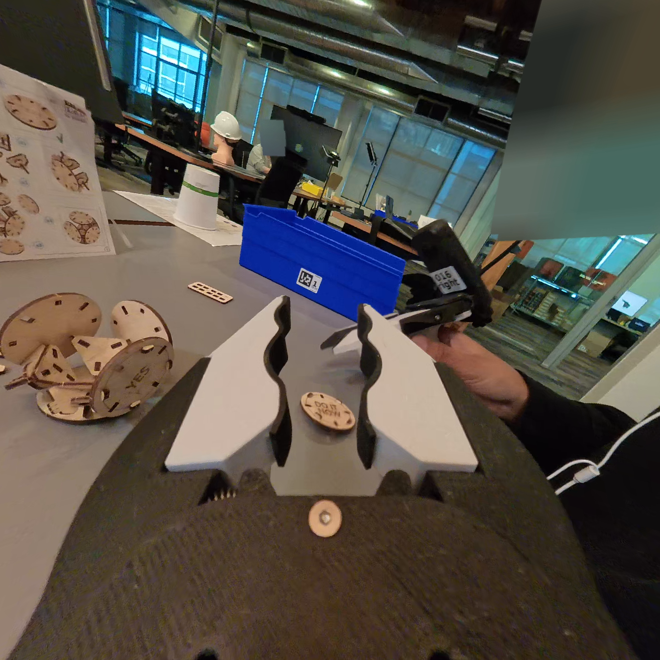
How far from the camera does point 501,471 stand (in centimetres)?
6.2

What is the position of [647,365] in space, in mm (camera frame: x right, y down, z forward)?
(2459, 276, 2147)

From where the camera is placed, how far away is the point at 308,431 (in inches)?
9.09

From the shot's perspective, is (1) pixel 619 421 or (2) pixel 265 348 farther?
(1) pixel 619 421

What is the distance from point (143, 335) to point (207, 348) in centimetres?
7.9

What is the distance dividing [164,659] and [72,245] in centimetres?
41.7

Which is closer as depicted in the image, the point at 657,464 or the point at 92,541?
the point at 92,541

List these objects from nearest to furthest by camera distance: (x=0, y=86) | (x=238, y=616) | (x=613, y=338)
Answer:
(x=238, y=616) → (x=0, y=86) → (x=613, y=338)

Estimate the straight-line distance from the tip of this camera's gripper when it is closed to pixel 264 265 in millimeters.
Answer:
362

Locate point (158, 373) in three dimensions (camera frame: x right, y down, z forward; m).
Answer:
(-0.114, 0.029, 0.185)

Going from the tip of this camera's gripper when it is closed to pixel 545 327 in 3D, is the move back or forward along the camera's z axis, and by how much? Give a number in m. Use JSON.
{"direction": "forward", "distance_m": 4.817}

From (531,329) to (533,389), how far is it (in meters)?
5.484

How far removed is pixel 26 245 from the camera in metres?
0.281

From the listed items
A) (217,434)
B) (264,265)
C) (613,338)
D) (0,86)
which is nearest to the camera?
(217,434)

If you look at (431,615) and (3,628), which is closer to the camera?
(431,615)

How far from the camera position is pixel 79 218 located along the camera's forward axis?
0.320m

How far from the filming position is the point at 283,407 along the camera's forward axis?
7.7 centimetres

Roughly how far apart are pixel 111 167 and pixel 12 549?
17.223 feet

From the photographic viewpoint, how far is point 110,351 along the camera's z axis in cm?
19.3

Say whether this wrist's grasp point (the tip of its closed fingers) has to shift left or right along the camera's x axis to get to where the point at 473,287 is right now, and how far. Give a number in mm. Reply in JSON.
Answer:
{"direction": "right", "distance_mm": 153}

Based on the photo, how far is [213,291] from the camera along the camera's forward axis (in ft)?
1.231

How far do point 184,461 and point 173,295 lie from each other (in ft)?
1.044

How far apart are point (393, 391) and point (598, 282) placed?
5.762m

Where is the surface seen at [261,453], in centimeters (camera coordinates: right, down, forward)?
(-1.7, 3.0, 6.8)

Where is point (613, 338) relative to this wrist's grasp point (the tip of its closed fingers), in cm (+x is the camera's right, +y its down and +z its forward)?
(417.5, 14.4, 392.6)

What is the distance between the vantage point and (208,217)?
0.596 metres

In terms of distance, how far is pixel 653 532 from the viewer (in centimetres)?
16.1
